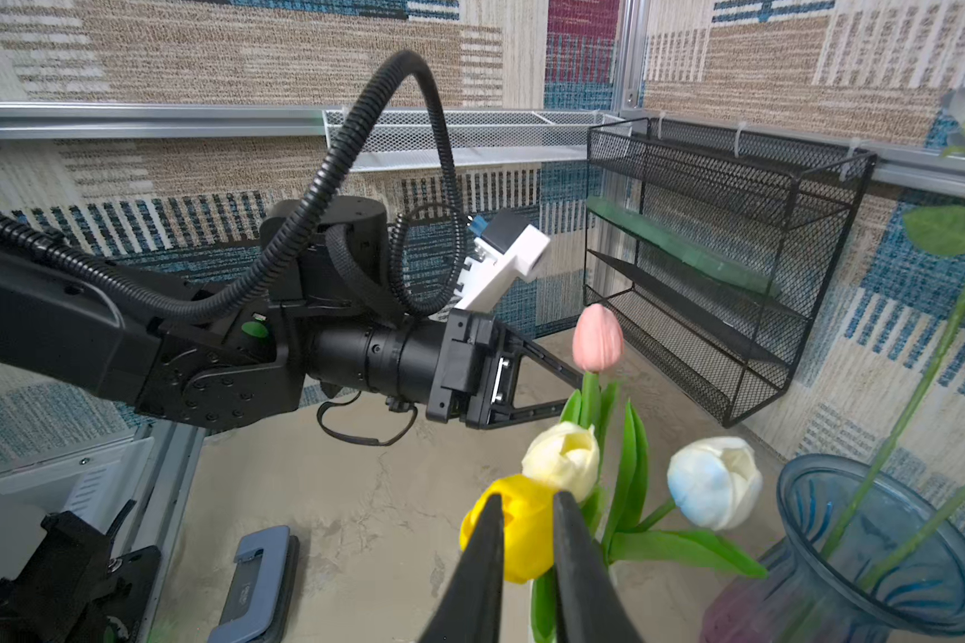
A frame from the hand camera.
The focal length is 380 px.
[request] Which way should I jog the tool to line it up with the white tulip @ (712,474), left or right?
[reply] Right for the white tulip @ (712,474).
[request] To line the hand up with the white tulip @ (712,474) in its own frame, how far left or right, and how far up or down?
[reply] You'd move 7.7cm right and 4.3cm down.
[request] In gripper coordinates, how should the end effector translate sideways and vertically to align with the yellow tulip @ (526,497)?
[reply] The gripper should go 0.2cm left and 3.1cm down.
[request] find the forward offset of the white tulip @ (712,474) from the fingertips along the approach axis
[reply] Something like 5.1cm.
